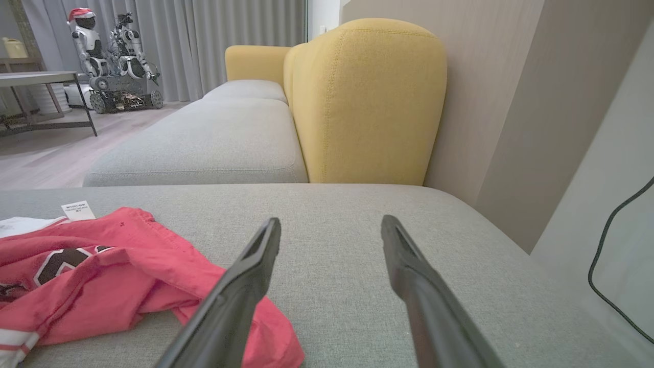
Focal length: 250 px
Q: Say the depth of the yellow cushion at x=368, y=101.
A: 0.551 metres.
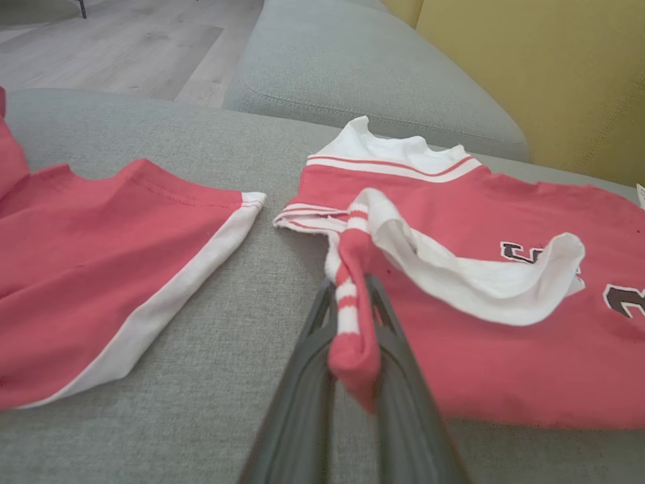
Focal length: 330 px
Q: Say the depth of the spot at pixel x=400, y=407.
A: 0.061 metres.
